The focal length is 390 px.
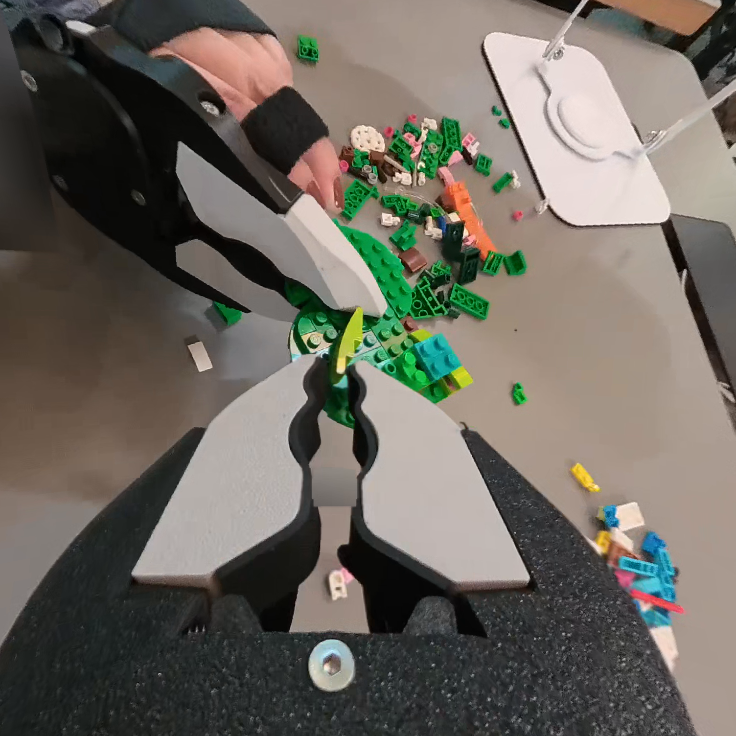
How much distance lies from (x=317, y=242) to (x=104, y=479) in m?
0.157

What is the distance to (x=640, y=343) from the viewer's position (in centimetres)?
36.5

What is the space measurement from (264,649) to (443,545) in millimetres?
34

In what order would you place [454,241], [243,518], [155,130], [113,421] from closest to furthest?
[243,518] → [155,130] → [113,421] → [454,241]

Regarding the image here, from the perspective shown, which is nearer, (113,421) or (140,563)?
(140,563)

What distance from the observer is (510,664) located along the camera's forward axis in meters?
0.049

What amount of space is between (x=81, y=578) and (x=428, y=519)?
0.058 m

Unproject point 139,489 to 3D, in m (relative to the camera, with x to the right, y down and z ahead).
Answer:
(-0.045, 0.024, 0.073)

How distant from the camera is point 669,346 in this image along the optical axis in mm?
379

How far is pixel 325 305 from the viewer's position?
16.2 centimetres

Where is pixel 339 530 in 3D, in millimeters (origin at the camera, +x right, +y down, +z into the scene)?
(-17, 93, 218)

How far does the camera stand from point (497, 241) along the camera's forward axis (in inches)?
13.52

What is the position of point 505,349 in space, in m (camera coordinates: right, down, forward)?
(0.102, -0.012, 0.308)

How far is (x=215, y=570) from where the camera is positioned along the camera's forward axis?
0.060 m

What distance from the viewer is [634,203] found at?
1.398 feet

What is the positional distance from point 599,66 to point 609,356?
0.360m

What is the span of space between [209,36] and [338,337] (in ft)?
0.388

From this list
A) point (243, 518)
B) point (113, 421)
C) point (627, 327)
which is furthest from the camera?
point (627, 327)

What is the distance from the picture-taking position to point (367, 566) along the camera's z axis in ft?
0.230

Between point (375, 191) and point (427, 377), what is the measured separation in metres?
0.208

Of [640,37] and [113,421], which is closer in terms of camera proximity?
[113,421]

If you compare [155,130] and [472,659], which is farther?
[155,130]

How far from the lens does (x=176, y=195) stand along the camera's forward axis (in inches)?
6.06
